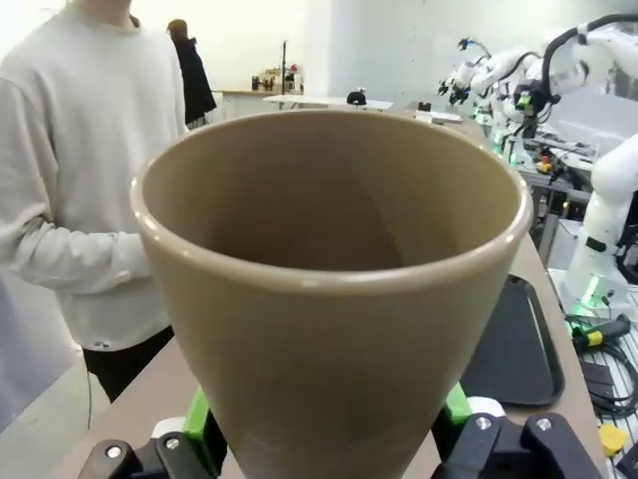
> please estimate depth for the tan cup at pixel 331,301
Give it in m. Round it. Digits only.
0.05
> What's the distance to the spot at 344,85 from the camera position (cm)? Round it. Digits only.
434
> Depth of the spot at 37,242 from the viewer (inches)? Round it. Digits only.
20
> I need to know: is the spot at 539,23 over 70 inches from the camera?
yes
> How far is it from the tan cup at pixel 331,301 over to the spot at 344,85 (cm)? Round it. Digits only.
463
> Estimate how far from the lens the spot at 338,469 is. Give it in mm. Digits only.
84
